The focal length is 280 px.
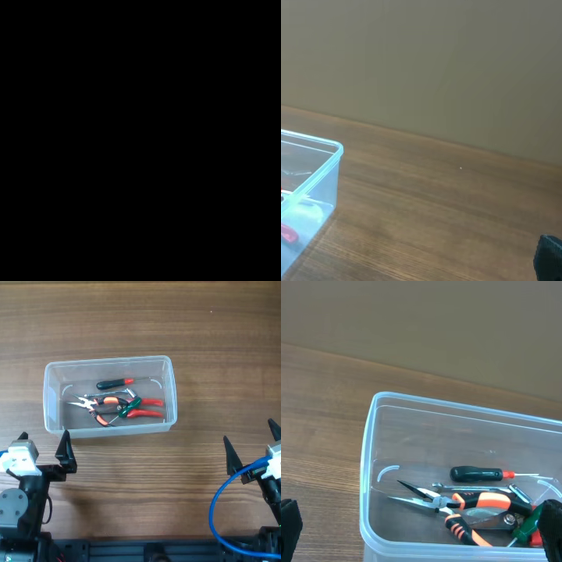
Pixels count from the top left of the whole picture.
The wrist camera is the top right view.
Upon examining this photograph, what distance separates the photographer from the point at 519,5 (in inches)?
20.29

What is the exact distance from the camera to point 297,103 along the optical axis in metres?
0.729

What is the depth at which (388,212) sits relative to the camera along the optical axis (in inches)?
16.00

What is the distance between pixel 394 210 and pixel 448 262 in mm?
111

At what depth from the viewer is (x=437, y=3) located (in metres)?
0.548

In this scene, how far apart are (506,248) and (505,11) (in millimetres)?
403

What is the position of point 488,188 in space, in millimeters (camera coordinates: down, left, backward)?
(83, -114, -501)

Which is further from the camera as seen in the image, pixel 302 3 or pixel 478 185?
pixel 302 3

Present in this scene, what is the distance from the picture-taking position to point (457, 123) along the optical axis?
63.4 cm

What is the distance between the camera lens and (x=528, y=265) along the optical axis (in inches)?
13.87

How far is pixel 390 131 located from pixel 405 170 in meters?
0.175

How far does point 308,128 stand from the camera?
62.4 cm

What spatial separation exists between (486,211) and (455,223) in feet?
0.206

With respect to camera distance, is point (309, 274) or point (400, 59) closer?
point (309, 274)

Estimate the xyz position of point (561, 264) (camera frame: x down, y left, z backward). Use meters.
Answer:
(0.035, -0.040, -0.084)

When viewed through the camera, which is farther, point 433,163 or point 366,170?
point 433,163

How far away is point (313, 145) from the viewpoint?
1.211 ft
